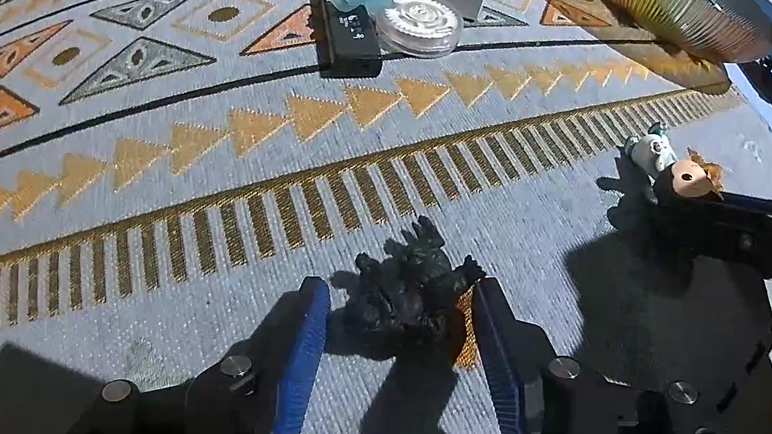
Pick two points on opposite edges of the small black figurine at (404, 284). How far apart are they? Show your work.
Actual size ≈ 3.8 cm
Edges: (358, 255), (455, 317)
Size in pixels = √((455 − 358)² + (317 − 255)²) = 115 px
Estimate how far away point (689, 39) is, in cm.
25.5
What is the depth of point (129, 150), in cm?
14.4
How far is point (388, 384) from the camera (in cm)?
11.4
